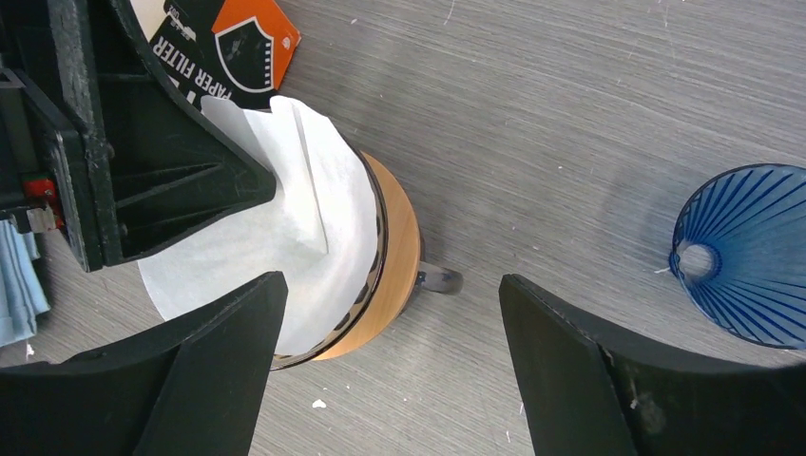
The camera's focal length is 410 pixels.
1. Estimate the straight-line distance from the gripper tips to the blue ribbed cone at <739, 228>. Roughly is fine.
Around 23 centimetres
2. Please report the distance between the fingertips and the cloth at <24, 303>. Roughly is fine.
Around 38 centimetres
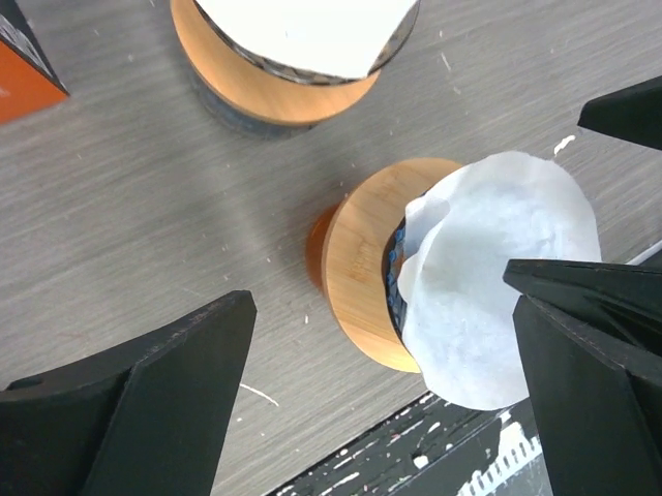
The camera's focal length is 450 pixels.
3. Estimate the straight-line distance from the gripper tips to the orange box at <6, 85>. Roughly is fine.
Around 24 centimetres
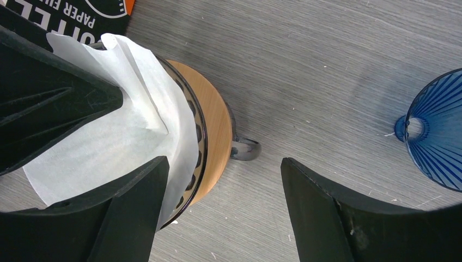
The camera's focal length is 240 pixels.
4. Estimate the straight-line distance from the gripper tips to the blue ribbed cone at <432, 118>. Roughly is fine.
Around 22 centimetres
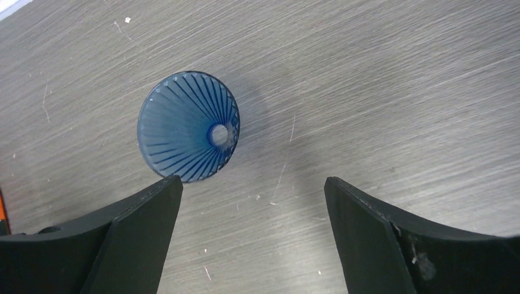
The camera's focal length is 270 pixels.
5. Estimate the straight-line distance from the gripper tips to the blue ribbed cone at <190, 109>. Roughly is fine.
Around 13 centimetres
